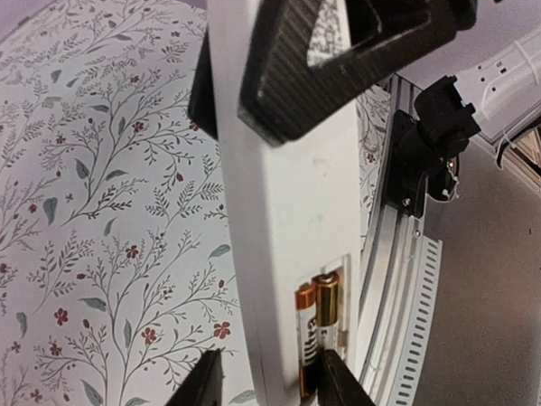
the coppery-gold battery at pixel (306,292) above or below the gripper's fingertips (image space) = above
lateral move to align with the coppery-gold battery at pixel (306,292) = 0.4 inches to the right
